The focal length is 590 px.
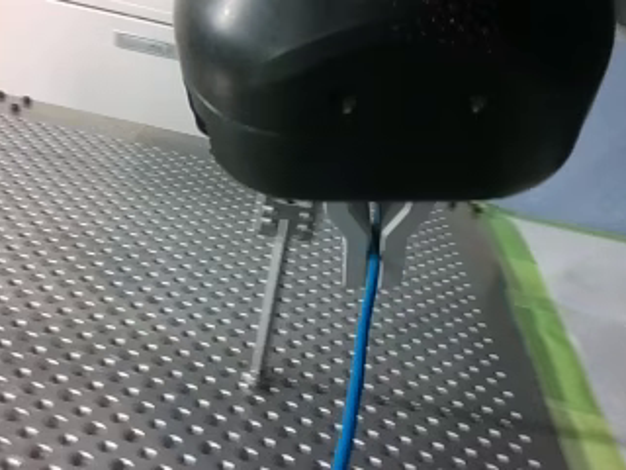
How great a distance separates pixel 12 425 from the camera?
11.89 inches

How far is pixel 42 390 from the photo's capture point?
0.326 metres

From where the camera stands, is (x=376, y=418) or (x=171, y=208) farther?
(x=171, y=208)

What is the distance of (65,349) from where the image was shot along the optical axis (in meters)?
0.357

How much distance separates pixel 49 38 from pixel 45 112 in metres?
0.515

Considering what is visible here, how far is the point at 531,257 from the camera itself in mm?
614

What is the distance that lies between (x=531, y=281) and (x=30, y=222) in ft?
1.453

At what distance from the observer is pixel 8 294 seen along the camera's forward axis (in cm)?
39.0

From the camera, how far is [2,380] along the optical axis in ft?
1.078

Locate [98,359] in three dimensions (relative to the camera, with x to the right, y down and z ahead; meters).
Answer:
(-0.127, 0.074, 0.355)

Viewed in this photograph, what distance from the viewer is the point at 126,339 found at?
375mm

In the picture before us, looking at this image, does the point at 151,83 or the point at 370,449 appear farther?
the point at 151,83

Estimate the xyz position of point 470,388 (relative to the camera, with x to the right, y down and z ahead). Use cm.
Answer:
(10.8, 10.5, 40.3)

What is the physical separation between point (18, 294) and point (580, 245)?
0.575m

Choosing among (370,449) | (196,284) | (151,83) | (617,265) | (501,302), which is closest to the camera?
(370,449)

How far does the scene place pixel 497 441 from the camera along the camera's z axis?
363 millimetres

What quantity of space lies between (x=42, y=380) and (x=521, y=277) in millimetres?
426

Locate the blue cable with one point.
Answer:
(358, 343)
